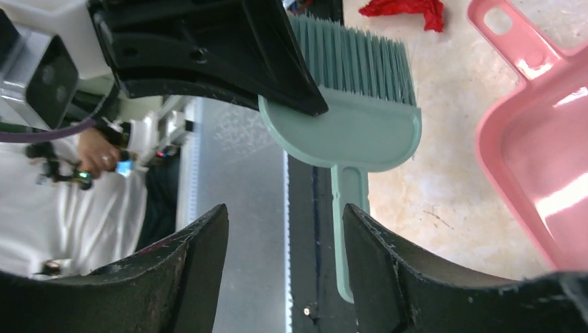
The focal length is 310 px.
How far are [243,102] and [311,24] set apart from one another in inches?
2.86

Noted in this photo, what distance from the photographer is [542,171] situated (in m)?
0.229

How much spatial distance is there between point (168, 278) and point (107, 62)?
158 millimetres

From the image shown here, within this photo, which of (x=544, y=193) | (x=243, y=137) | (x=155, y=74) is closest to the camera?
(x=155, y=74)

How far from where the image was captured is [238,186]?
577 millimetres

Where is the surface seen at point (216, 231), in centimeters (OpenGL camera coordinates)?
(-3.1, -2.6, -12.2)

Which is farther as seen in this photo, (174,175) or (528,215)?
(174,175)

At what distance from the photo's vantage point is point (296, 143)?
0.183 m

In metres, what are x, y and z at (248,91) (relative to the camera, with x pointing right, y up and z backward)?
(-0.027, 0.044, -0.182)

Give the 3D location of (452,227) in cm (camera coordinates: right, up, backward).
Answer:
(14.2, -5.5, -27.5)

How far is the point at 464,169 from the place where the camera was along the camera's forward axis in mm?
274

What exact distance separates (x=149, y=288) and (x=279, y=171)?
0.417 meters

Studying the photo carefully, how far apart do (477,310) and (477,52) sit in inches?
11.74

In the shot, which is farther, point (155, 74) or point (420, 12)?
point (420, 12)

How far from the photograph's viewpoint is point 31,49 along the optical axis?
14.5cm

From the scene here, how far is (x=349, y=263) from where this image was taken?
128 mm

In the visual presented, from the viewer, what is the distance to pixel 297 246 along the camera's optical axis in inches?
16.76

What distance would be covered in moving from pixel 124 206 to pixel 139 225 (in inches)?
3.10

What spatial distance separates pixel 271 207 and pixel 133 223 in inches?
27.39

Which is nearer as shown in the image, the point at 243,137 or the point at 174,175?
the point at 243,137

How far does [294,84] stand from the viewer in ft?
0.609

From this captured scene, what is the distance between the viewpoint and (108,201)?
0.967 meters

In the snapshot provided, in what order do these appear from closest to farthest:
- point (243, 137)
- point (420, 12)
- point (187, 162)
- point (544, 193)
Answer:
point (544, 193) < point (420, 12) < point (243, 137) < point (187, 162)
